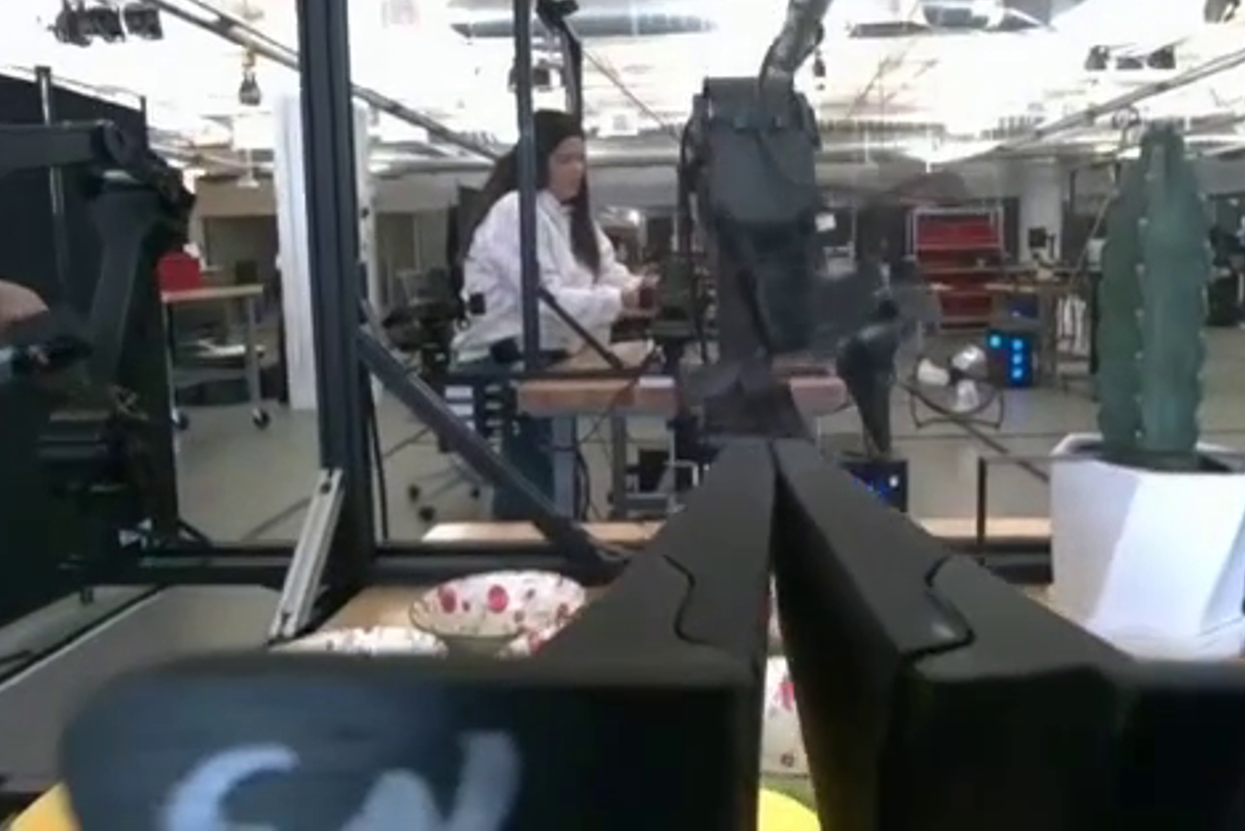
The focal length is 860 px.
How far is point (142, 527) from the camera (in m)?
0.780
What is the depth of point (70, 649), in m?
2.209
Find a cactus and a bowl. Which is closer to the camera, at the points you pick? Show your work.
Cactus: pixel (1156, 258), depth ≈ 55.0 cm
Bowl: pixel (489, 609), depth ≈ 60.9 cm
Comparison: 55.0 < 60.9
Answer: cactus
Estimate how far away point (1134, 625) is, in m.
0.576
